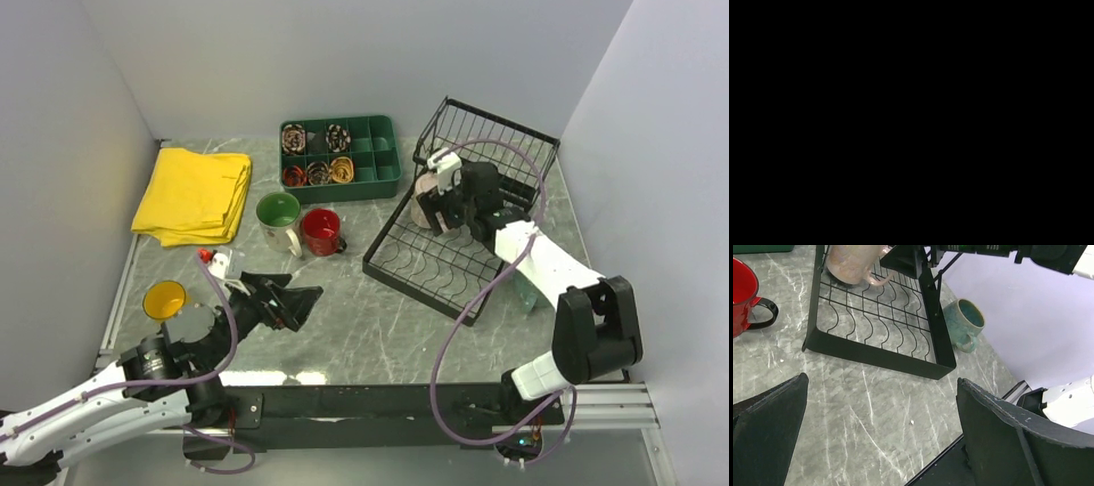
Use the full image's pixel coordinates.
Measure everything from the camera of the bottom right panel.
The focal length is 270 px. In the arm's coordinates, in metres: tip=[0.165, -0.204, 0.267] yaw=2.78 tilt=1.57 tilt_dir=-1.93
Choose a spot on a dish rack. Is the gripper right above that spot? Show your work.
Dish rack: pixel (880, 359)
Going straight down, the gripper lands at: (771, 478)
Gap right in the picture ≈ 0.115 m
Gap up in the picture ≈ 0.200 m
Picture right, in the arm's axes = (cos(yaw), sin(yaw)) = (cos(2.78), sin(2.78)) = (-0.935, 0.354)
Picture up, in the arm's axes = (-sin(yaw), cos(yaw)) = (-0.354, -0.935)
Move = gap right · picture right + gap up · picture up = 0.115 · (-0.935, 0.354) + 0.200 · (-0.354, -0.935) = (-0.178, -0.146) m
Goal = tip + move = (0.165, -0.204) + (-0.178, -0.146) = (-0.013, -0.350) m
Distance to move = √((-0.178)² + (-0.146)²) = 0.230 m
Lined up (within 0.02 m)? 0.230 ≥ 0.02, so no
